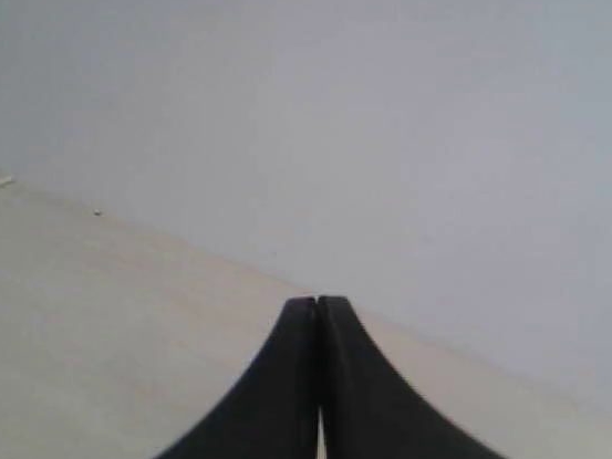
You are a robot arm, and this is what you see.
Is the spot at 213,367 further back in the scene than the spot at 49,452? Answer yes or no.
yes
What is the depth value of the spot at 526,76, in millimetres? Leave out the unit.
576
quick q: the spot at 56,274 farther from cam than the spot at 207,253? Answer yes or no.
no
Which lies at the greater depth: the spot at 424,449 or the spot at 567,294?
spot at 567,294
Report the point-to-point distance between the spot at 526,76 and the spot at 424,449. I need it in millimetres. Leave out the unit.
588
